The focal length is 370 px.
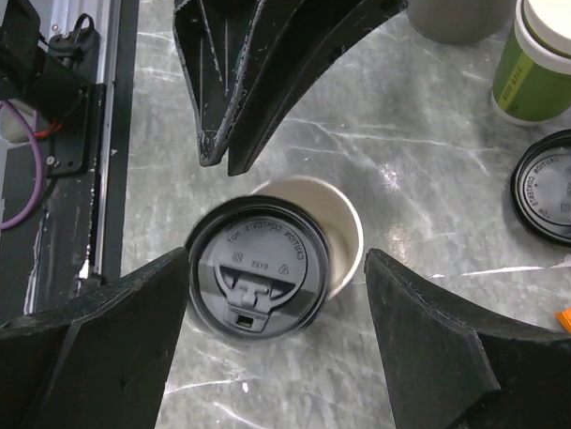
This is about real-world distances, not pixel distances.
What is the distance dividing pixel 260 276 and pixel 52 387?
5.42 inches

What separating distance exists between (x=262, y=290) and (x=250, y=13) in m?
0.136

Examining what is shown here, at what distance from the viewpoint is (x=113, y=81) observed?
456mm

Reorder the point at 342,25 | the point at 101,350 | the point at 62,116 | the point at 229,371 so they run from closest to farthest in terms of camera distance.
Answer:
the point at 101,350
the point at 342,25
the point at 229,371
the point at 62,116

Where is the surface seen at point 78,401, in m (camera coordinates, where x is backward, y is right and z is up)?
(-0.074, -0.042, -0.037)

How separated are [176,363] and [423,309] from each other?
1.045 feet

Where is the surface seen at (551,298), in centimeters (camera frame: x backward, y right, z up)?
(-29.2, 21.5, -6.8)

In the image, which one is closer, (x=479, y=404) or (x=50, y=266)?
(x=479, y=404)

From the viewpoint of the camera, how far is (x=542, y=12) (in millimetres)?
222

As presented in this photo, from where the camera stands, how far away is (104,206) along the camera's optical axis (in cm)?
41.3

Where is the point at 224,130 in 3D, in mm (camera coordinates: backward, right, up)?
(-178, -29, 40)

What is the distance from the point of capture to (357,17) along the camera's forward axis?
0.544 ft

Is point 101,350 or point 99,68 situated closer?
point 101,350

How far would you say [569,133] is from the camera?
28.7cm

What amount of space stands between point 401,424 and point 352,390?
0.743 feet

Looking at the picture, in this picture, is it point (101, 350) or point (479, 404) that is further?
point (101, 350)

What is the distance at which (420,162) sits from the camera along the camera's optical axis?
34.4cm

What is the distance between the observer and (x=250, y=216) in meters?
0.211

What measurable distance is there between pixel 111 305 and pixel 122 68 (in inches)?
17.75

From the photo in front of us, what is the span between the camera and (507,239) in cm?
31.0

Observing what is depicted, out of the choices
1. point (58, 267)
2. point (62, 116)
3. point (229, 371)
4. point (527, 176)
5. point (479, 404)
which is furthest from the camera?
point (62, 116)

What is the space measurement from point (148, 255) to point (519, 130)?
1.244ft

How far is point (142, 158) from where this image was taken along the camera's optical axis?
41.7 centimetres
